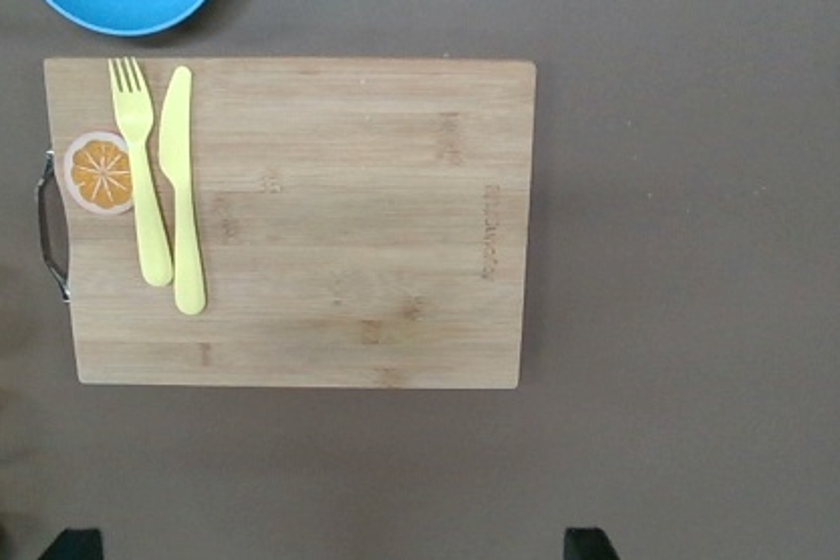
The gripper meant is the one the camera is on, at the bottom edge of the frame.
What's the approach-axis offset to the orange located at [99, 182] from the fingertips, in m? Digits only. 0.38
In the wrist-mounted camera's frame, is an up or a down shift needed to point at the orange located at [99, 182]? up
Check: the orange located at [99, 182] lies to the left of the end effector? (Y/N) Y.
